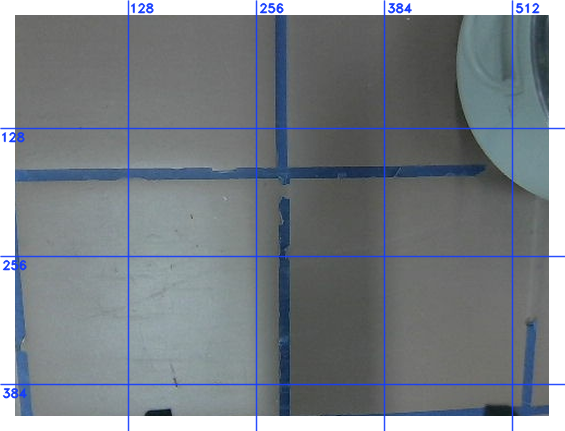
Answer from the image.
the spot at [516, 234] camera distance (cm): 47
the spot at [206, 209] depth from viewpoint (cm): 45
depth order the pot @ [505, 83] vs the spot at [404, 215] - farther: spot at [404, 215]
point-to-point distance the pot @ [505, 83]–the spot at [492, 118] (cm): 5
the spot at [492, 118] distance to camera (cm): 38
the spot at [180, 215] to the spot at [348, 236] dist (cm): 15
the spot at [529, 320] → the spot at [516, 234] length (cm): 9
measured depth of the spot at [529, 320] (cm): 48
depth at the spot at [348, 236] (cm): 46
